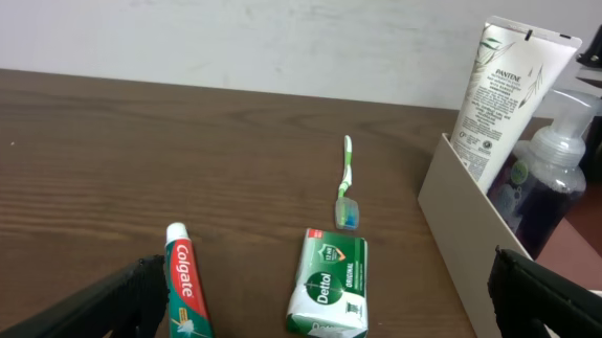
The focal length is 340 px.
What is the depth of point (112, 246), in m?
0.29
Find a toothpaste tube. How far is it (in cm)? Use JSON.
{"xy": [190, 323], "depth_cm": 22.8}
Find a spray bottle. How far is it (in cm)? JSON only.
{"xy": [539, 185], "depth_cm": 31.0}
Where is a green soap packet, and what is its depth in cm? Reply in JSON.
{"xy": [327, 313], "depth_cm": 23.7}
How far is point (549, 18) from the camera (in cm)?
58.1
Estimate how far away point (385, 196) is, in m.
0.40
